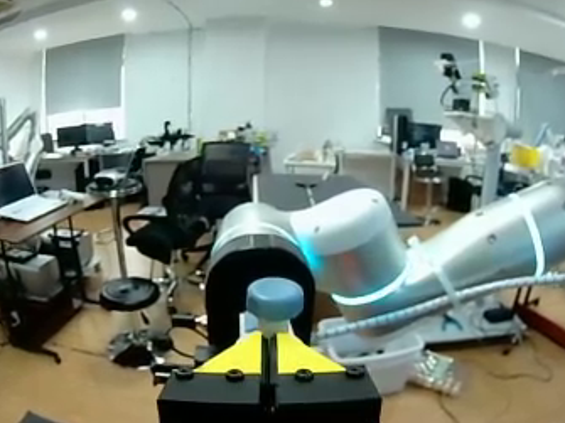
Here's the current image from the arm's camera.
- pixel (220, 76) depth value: 4.56 m
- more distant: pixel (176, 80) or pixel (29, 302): pixel (176, 80)
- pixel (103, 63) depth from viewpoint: 4.69 m
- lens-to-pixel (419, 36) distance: 4.48 m
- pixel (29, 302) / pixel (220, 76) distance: 3.73 m
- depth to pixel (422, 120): 4.82 m
